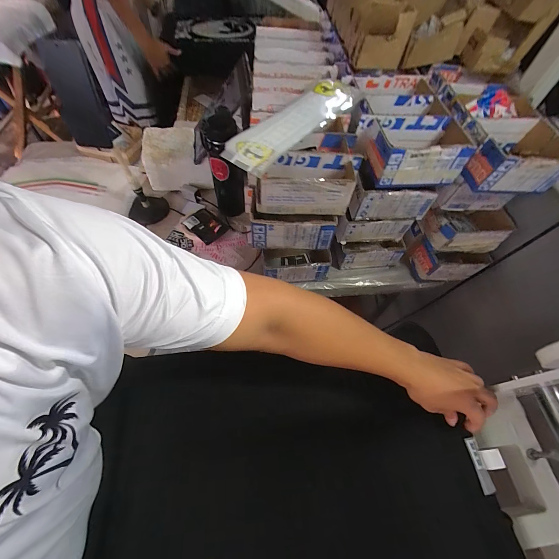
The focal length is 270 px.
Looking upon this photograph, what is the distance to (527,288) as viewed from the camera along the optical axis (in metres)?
0.575

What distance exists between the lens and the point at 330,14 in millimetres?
687

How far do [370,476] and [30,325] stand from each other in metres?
0.467

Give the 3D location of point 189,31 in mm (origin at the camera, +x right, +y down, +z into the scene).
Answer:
(-418, -1152, 1276)

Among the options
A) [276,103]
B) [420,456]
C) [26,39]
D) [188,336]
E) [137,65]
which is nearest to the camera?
[188,336]

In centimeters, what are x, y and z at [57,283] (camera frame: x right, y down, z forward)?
(-12.3, 0.2, 15.3)

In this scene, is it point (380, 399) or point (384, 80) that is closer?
point (380, 399)

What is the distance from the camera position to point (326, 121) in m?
0.497

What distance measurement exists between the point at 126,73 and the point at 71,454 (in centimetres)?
169.3

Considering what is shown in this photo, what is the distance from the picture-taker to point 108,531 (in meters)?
0.350

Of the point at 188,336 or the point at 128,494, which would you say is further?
the point at 128,494

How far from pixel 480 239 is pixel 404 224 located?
16.8 centimetres

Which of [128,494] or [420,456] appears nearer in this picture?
[128,494]

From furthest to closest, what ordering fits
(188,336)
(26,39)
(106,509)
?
1. (26,39)
2. (106,509)
3. (188,336)

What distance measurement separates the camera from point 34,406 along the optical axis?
0.168m

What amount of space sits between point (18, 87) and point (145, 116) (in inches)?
48.09

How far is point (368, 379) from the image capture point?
1.428ft

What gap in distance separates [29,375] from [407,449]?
47.2 cm

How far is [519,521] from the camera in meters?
0.459

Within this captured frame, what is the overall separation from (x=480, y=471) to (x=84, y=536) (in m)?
0.525

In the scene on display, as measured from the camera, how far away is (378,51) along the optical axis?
21.95 inches

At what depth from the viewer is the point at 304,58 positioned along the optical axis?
0.601 m

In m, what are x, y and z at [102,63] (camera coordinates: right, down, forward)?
(-0.855, -1.042, 1.325)
